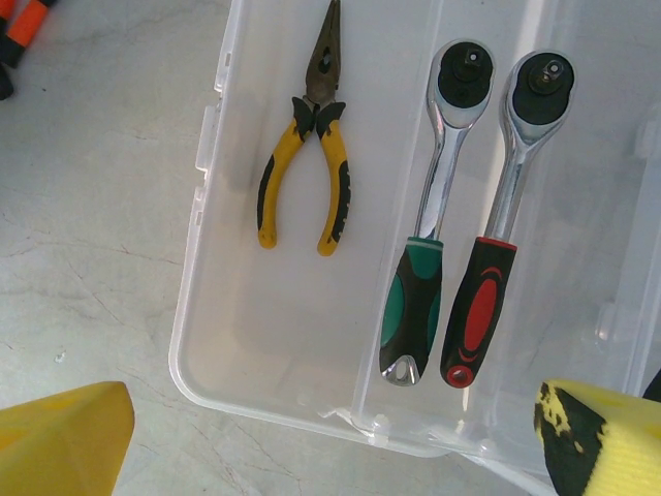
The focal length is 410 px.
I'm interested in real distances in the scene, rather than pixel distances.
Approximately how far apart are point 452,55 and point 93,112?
0.801 ft

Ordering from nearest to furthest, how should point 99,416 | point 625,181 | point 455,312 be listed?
1. point 99,416
2. point 455,312
3. point 625,181

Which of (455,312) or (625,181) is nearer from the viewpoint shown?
(455,312)

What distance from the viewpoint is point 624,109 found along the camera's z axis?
0.25 metres

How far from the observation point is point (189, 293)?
0.666ft

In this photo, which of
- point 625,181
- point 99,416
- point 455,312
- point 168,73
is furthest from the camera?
point 168,73

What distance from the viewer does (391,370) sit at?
6.91 inches

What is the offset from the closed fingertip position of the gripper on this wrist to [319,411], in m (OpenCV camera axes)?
(-0.005, 0.046, 0.110)

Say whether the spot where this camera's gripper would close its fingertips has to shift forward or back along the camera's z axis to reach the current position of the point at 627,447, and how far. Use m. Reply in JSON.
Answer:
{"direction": "back", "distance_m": 0.027}

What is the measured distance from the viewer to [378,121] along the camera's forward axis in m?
0.26

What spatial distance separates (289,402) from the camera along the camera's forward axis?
211 mm

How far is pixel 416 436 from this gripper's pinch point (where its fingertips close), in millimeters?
100

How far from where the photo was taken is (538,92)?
16.8cm

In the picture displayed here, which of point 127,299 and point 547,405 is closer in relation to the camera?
point 547,405

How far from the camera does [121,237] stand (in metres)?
0.28

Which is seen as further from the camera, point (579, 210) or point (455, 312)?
point (579, 210)

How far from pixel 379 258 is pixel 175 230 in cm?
14.0

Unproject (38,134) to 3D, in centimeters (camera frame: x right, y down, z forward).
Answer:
(-20.5, -8.2, 28.6)

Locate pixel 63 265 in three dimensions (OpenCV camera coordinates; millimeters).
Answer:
(-187, 11, 287)

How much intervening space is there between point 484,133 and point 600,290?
0.12 metres

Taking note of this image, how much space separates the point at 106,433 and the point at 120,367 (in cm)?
22.9

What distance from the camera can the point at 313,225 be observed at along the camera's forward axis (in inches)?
10.41

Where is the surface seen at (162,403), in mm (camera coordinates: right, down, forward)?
(-114, 108, 283)

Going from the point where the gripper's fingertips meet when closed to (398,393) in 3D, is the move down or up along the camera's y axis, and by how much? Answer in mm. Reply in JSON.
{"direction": "down", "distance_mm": 28}

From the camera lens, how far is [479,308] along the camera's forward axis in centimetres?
17.1

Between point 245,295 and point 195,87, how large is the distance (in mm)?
145

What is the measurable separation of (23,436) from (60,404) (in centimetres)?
1.2
